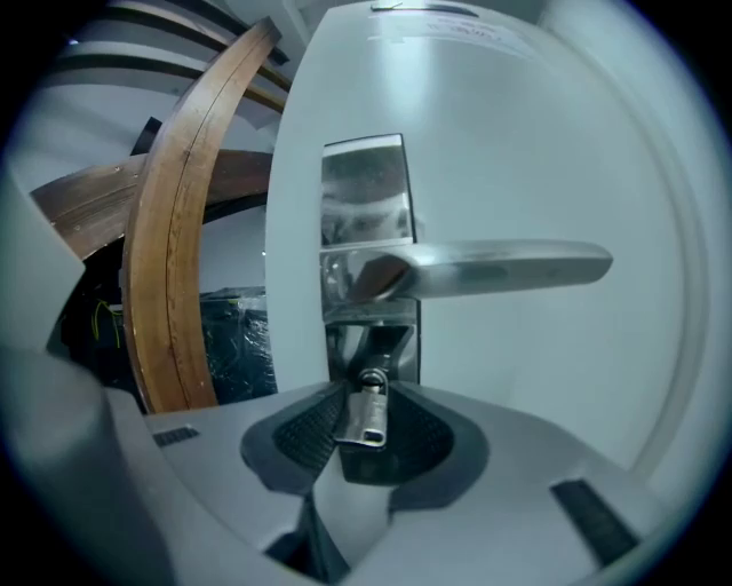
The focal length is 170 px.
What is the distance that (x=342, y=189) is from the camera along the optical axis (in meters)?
0.108

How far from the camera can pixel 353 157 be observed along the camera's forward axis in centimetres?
10.7

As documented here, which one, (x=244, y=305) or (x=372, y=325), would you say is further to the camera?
(x=244, y=305)

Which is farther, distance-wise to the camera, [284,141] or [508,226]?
[284,141]

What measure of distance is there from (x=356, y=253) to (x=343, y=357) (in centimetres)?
7.2

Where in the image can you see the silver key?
(363,416)

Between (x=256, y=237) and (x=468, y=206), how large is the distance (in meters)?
2.207

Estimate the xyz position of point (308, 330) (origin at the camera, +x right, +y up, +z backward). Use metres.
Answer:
(-0.042, -0.026, -0.119)

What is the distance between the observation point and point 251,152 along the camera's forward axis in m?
0.535

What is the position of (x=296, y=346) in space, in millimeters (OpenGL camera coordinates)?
(-53, -39, -121)

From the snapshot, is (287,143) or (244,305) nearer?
(287,143)

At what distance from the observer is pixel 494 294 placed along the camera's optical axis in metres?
0.096

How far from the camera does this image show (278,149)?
0.403 ft

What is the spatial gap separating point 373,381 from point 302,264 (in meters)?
0.094

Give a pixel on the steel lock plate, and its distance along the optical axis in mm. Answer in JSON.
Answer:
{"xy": [365, 196], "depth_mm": 105}

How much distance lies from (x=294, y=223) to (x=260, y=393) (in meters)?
0.831

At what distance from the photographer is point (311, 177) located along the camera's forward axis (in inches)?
4.58

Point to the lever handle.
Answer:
(493,269)

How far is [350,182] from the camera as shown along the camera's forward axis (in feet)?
0.352

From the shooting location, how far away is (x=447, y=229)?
4.02 inches

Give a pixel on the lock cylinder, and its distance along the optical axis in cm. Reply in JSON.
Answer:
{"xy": [372, 377], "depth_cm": 10.8}
